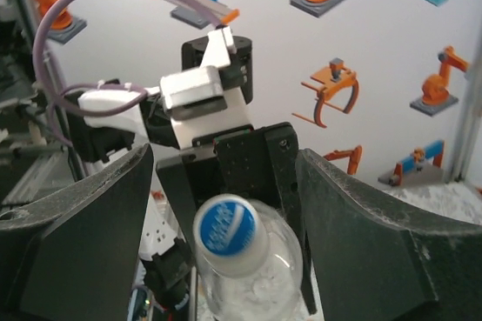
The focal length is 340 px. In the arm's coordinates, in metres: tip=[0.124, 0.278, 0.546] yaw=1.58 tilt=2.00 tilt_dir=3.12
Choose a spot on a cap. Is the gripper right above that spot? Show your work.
Cap: pixel (225, 227)
Spot straight below the gripper: (226, 190)
Offset right in the picture ~ 0.000 m
Offset up in the picture ~ -0.015 m
Picture right, in the arm's axes = (cos(yaw), sin(yaw)) = (cos(1.58), sin(1.58)) = (-0.009, 1.000)
Picture up, in the arm's axes = (-sin(yaw), cos(yaw)) = (-1.000, -0.009)
Move = offset right * picture right + offset up * picture up = 0.000 * (-0.009, 1.000) + (-0.015) * (-1.000, -0.009) = (0.015, 0.000) m
New position = tip + move = (0.124, 0.278) + (0.015, 0.000) = (0.139, 0.278) m
Distance to move = sqrt(0.015**2 + 0.000**2) = 0.015 m
Lined up (within 0.02 m)? 0.015 < 0.02, so yes
